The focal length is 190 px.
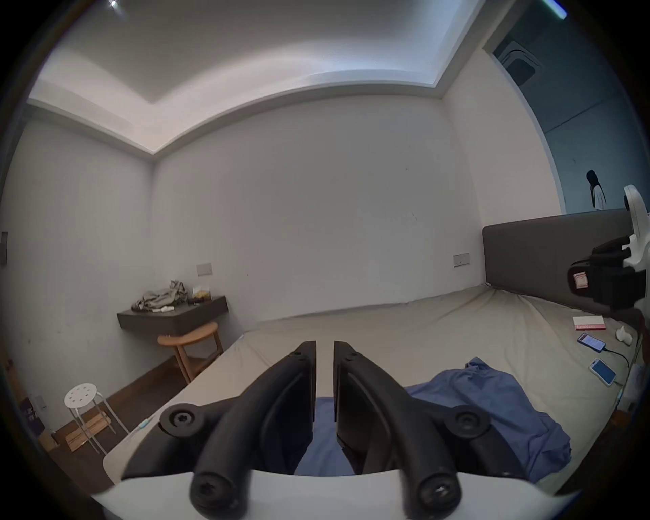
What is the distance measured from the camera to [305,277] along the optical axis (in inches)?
57.39

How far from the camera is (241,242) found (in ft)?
4.85

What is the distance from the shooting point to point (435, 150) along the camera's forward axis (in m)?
1.32

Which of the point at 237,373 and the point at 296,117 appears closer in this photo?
the point at 237,373

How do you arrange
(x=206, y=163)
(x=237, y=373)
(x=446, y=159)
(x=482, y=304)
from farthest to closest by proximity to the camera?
1. (x=206, y=163)
2. (x=446, y=159)
3. (x=482, y=304)
4. (x=237, y=373)

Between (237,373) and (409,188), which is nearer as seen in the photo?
(237,373)

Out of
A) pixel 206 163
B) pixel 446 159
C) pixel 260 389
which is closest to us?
pixel 260 389

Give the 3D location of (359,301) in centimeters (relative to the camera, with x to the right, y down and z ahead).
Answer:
(25.6, 31.0, 143.8)

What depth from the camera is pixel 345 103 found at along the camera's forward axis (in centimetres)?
135.1

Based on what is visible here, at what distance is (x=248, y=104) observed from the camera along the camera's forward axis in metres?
1.26

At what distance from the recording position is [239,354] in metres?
0.92

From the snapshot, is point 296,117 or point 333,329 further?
point 296,117

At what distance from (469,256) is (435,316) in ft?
2.50

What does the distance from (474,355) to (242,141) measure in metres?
2.18

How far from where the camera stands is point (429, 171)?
4.383ft

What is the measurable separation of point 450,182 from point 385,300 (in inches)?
44.98

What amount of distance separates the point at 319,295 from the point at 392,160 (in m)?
1.22

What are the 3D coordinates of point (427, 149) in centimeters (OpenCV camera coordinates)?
(87.0, -95.4, 132.4)

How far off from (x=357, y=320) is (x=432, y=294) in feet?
2.25

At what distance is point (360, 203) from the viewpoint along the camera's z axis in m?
1.40

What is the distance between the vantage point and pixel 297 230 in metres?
1.44

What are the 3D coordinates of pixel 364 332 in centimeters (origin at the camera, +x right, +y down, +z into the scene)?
(21.9, 40.4, 102.4)

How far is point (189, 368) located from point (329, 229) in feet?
4.42
